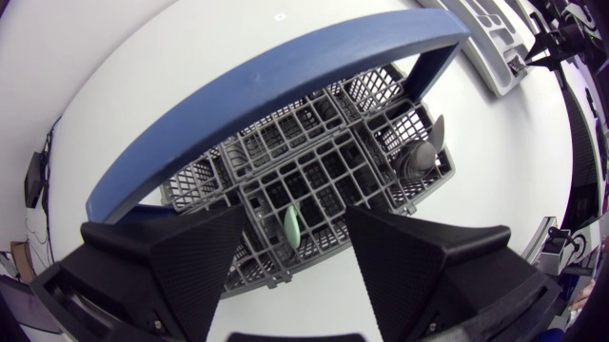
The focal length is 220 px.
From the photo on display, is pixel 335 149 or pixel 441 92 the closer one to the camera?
pixel 335 149

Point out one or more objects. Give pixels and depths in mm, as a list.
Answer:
- green utensil (292, 226): 120 mm

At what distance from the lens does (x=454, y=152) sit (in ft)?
0.82

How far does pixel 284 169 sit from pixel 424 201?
208mm

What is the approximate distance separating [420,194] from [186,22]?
495 mm

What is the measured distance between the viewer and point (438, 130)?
12.1cm

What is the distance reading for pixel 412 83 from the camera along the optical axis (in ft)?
0.45

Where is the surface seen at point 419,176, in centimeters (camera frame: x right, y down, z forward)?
(8.5, 1.5, 13.1)

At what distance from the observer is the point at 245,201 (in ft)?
0.47

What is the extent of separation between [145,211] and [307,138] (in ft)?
0.40

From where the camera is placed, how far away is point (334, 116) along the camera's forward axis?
15.3cm

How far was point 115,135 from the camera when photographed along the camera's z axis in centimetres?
31.2

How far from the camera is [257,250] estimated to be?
0.14 m

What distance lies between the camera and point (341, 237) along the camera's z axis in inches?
5.50

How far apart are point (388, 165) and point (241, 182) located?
0.339 ft

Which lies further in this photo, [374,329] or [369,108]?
[374,329]

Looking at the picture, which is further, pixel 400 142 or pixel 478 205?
pixel 478 205

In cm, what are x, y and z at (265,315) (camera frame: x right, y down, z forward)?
(-4.0, 21.8, 23.1)
